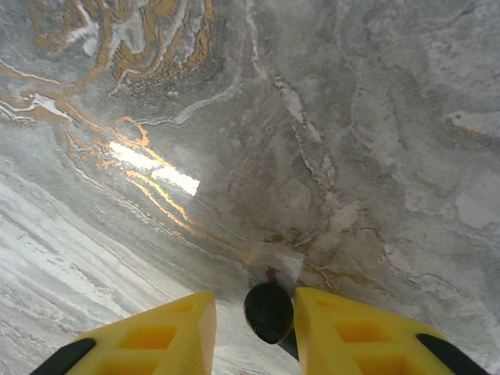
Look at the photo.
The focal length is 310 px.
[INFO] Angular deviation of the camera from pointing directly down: 26°
